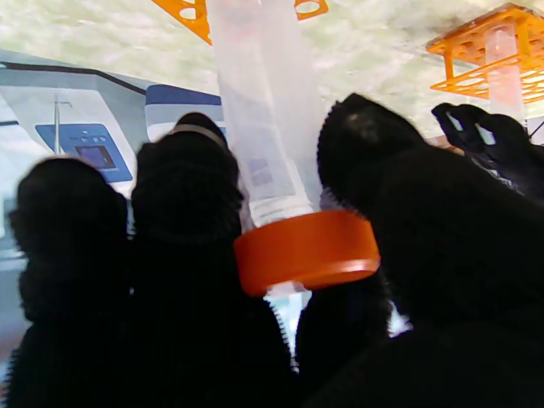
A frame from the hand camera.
Question: Could you check which is nearer to the camera, the point at column 203, row 81 or the orange cap at column 308, row 250?
Answer: The orange cap at column 308, row 250

Question: How much distance separates the camera from the point at column 445, row 58?
Answer: 47.1 cm

Question: Of the point at column 101, row 11 and the point at column 21, row 73, which sits deeper in the scene?
Answer: The point at column 21, row 73

